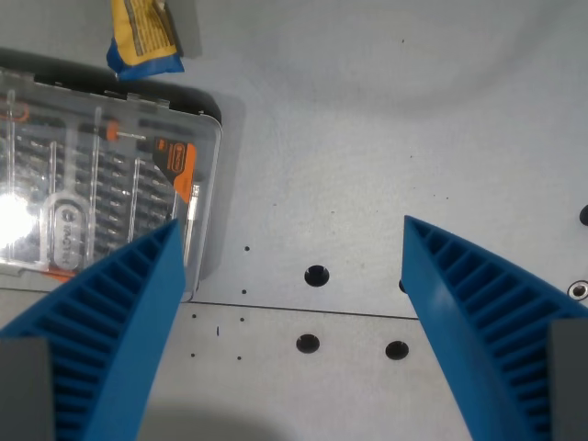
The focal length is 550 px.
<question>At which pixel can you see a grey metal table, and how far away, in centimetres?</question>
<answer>x=367, y=138, 36.2 centimetres</answer>
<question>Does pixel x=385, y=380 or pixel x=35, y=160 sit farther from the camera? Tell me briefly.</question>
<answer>Looks like pixel x=385, y=380.</answer>
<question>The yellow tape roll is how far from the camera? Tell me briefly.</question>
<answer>I can't find the yellow tape roll in this picture.</answer>
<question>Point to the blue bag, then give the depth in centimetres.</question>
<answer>x=142, y=38, 30.6 centimetres</answer>
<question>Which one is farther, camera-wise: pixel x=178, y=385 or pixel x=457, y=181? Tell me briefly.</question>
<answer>pixel x=178, y=385</answer>
